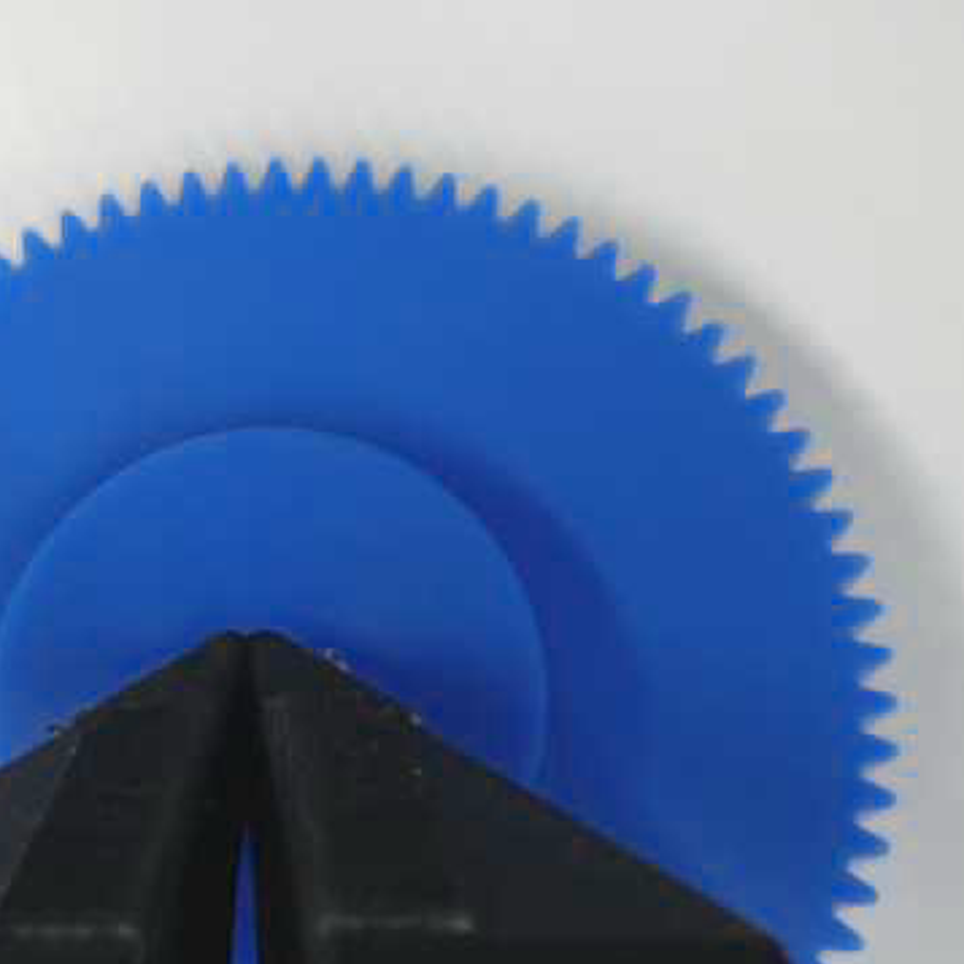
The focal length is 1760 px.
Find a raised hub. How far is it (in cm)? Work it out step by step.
Location: (265, 600)
Edges: (18, 587), (536, 610)
Span in pixels = √((536 - 18)² + (610 - 587)²) = 519 px
Actual span ≈ 5.0 cm
Depth = focal length · actual span / span in pixels = 1760 · 5.0 / 519 = 17.0 cm
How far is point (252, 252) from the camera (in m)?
0.175
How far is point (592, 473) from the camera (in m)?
0.171
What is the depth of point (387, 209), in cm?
17.4
